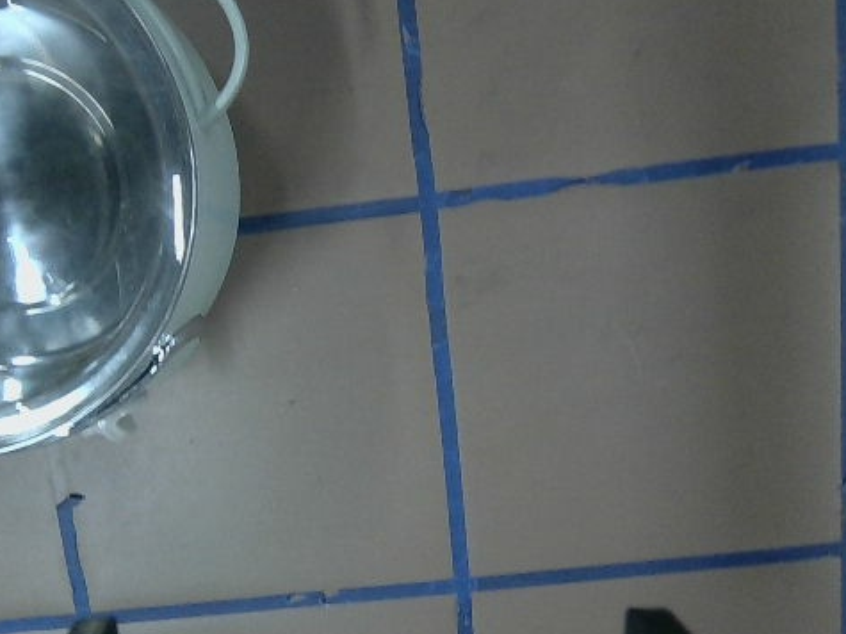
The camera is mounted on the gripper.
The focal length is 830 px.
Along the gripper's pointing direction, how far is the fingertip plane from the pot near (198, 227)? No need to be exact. 8 in
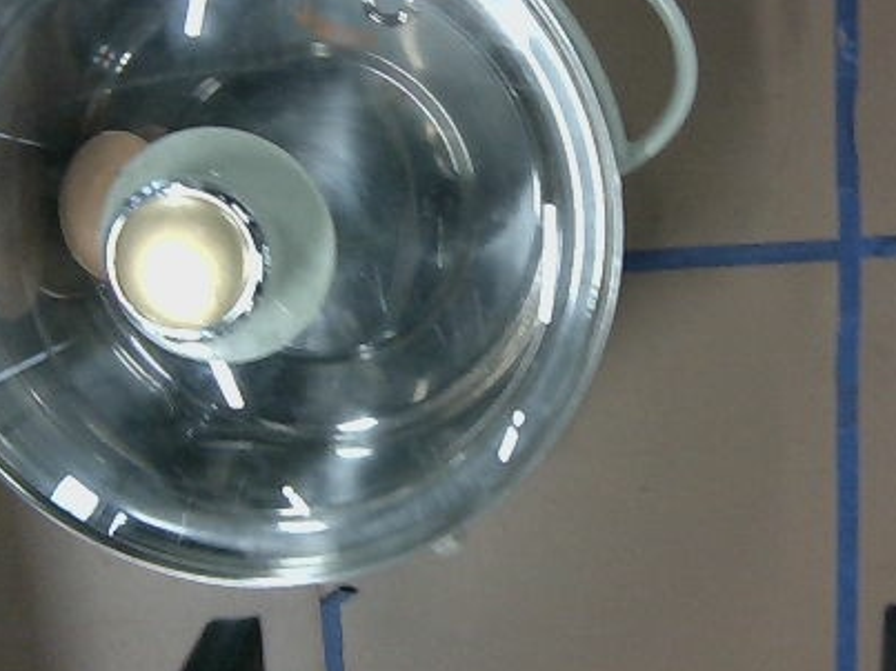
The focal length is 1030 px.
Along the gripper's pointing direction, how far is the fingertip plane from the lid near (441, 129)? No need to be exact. 10 in
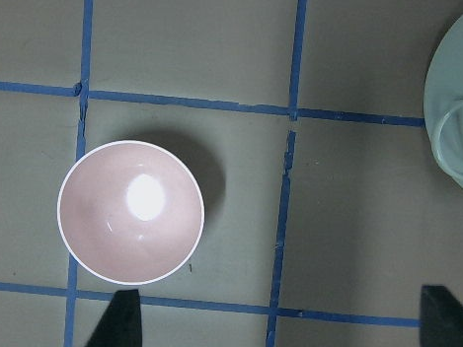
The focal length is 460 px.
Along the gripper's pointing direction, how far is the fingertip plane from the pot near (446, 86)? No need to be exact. 12 in
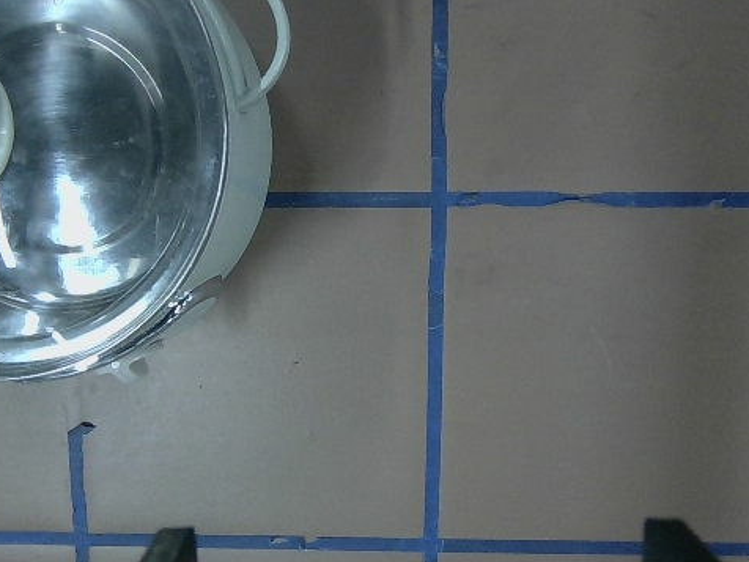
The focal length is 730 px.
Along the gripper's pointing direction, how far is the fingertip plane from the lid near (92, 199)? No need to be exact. 9 in
